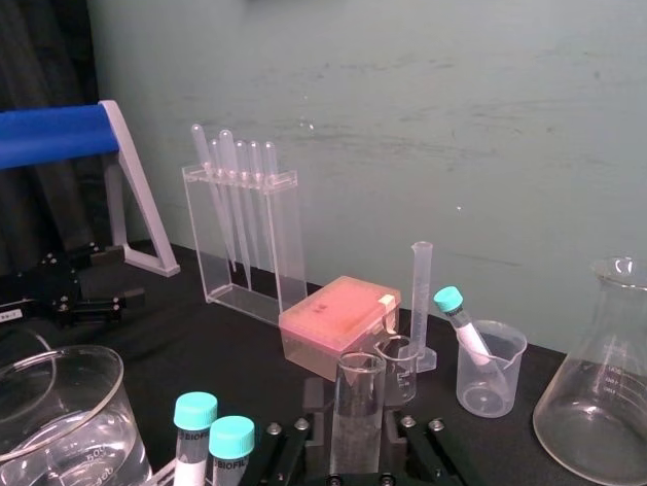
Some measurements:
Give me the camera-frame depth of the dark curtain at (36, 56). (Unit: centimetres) 77
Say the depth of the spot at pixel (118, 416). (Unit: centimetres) 24
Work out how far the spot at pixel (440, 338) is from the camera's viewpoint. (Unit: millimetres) 458
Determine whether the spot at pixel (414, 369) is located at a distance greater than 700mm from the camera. No
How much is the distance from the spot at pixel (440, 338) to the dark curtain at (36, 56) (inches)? 35
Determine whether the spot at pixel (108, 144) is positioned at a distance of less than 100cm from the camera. Yes
